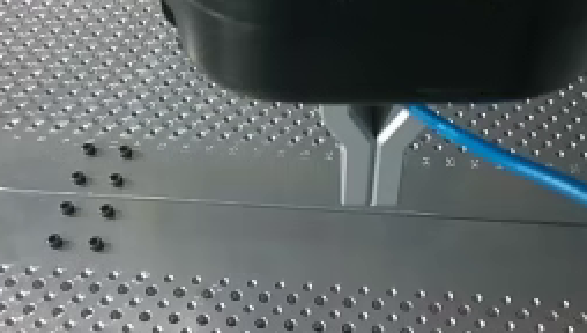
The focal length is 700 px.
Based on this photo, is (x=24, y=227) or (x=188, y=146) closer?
(x=24, y=227)

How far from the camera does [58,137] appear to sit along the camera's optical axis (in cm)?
59.3

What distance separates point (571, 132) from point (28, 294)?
1.466ft

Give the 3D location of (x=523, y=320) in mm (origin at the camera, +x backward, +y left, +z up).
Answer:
(-480, -158, -106)

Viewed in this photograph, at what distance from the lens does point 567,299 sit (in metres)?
0.49

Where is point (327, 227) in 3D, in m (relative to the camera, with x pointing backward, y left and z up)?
(-0.531, -0.025, -0.046)

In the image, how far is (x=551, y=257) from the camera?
20.14 inches

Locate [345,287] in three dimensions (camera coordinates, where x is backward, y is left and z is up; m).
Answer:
(-0.498, -0.037, -0.086)

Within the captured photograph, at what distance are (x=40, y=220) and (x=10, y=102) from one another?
0.14 meters

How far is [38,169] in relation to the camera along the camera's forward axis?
57.0cm

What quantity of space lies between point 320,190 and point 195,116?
0.437 ft

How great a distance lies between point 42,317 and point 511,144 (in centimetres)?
38.6

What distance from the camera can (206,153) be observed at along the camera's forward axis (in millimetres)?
580

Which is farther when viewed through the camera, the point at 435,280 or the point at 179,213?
the point at 179,213

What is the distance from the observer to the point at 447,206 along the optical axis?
54.3 centimetres

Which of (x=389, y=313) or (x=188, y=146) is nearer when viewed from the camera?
(x=389, y=313)

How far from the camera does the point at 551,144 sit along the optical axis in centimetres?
58.2

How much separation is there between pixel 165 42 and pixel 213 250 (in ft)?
0.79

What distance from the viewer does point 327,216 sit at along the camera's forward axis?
1.766 ft

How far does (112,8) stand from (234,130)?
209 mm

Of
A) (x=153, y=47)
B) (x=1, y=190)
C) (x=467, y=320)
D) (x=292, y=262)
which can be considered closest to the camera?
(x=467, y=320)

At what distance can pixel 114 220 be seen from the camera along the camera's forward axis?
0.54 metres

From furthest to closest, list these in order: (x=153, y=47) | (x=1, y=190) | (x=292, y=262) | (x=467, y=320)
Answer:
(x=153, y=47) → (x=1, y=190) → (x=292, y=262) → (x=467, y=320)
